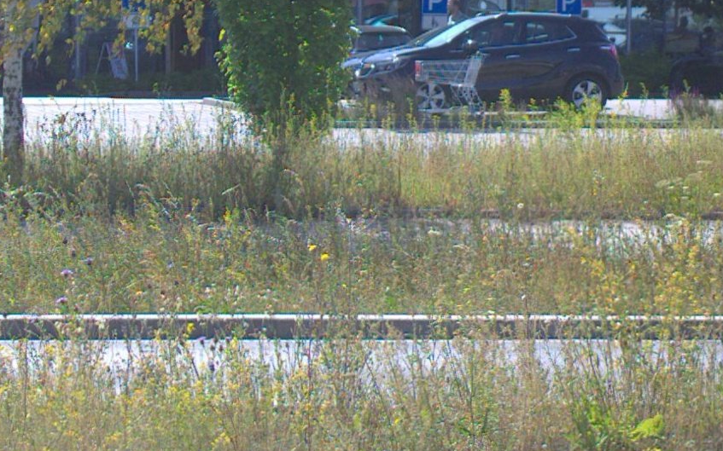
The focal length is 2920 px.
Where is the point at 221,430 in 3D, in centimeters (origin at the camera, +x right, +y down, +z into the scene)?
(-40, 58, 844)

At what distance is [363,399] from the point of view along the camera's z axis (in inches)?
371

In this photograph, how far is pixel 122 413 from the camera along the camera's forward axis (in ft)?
26.9

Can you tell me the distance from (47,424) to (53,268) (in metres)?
6.97

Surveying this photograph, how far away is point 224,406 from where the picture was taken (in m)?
8.37

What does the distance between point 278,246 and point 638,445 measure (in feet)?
24.3

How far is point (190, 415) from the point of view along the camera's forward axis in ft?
28.3

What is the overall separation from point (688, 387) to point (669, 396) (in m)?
0.07

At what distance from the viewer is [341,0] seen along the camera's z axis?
90.7ft

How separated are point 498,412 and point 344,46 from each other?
62.7ft

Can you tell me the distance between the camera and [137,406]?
9021mm

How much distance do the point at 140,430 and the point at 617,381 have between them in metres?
1.53

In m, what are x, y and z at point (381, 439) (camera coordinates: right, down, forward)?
(0.06, 0.62, 8.62)

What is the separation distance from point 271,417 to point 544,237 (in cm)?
805

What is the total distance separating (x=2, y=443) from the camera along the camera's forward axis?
839 centimetres

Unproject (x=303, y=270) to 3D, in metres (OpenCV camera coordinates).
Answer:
(-0.31, 0.24, 15.55)

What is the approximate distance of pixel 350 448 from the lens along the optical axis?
8573 millimetres

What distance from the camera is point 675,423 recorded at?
9.22 m
